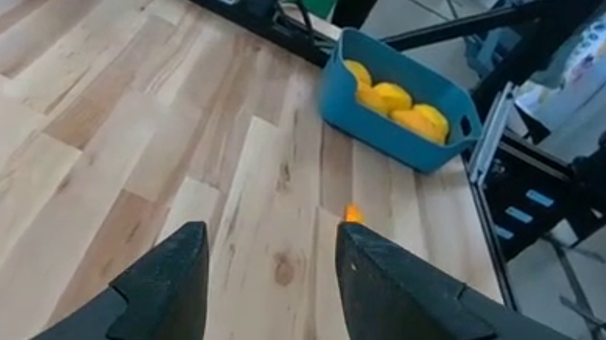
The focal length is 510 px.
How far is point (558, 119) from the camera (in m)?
2.926
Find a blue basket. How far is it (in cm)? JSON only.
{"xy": [393, 69], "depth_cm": 70.0}
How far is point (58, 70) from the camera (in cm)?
49.1
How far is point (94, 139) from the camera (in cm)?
44.4
